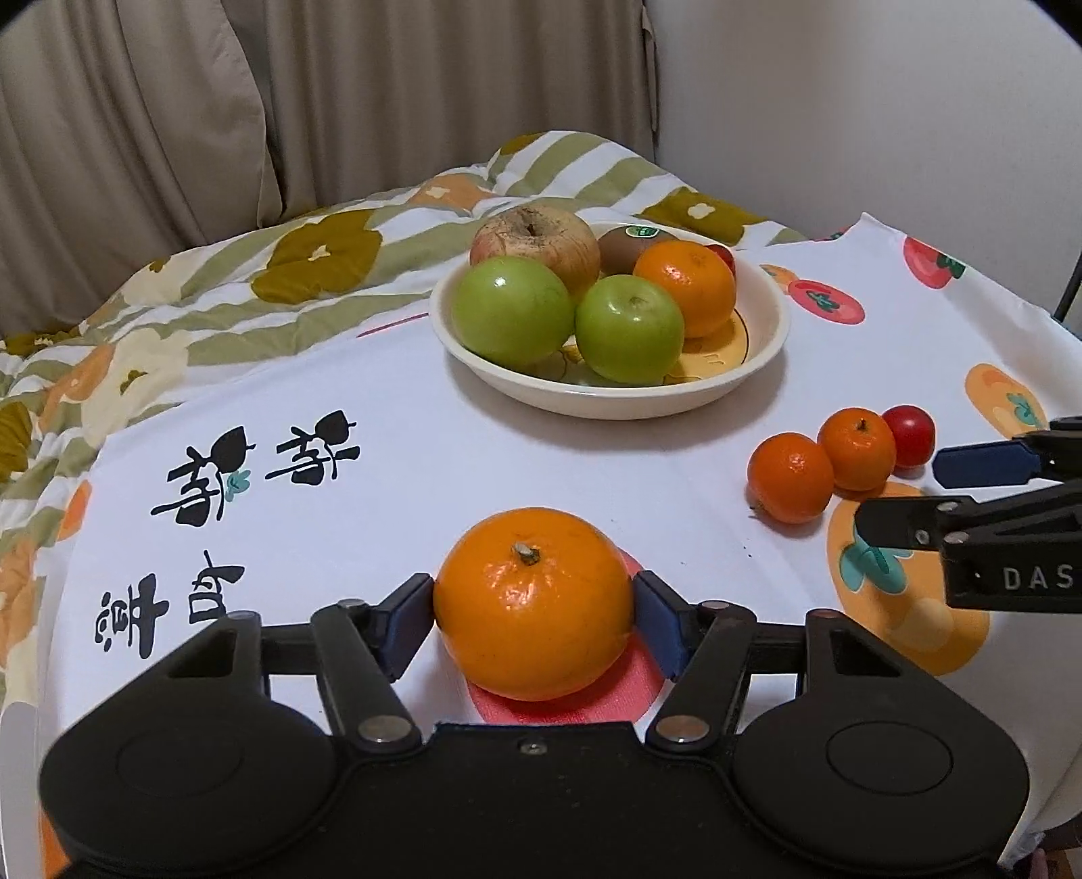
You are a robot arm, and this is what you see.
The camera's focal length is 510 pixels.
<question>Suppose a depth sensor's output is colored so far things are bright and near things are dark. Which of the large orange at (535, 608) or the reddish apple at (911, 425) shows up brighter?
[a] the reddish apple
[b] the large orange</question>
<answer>[a] the reddish apple</answer>
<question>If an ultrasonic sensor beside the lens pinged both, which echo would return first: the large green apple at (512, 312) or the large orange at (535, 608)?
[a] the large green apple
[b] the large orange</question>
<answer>[b] the large orange</answer>
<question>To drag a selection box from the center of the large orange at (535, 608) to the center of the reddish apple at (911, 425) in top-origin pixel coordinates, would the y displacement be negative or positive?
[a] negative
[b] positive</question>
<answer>[a] negative</answer>
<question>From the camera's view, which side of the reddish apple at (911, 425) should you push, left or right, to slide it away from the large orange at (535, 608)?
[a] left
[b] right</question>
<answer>[a] left</answer>
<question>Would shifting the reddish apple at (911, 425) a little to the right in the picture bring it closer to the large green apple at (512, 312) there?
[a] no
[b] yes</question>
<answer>[a] no</answer>
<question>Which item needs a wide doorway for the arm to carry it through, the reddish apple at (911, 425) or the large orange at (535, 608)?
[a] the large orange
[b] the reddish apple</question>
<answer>[a] the large orange</answer>
